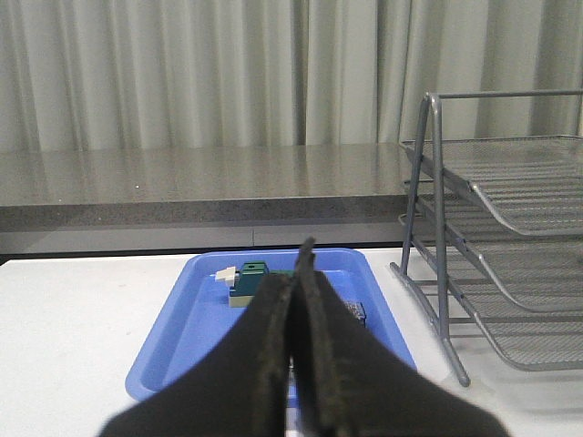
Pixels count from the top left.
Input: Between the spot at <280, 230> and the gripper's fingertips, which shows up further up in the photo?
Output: The spot at <280, 230> is further up in the photo.
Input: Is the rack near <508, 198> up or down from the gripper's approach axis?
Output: Move the gripper down.
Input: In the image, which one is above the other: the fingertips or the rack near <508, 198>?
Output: The rack near <508, 198> appears above the fingertips in the image.
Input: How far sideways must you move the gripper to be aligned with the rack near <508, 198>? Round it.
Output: 0.24 meters right or so.
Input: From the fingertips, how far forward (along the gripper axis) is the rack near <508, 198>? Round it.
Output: That'd be 0.35 meters.
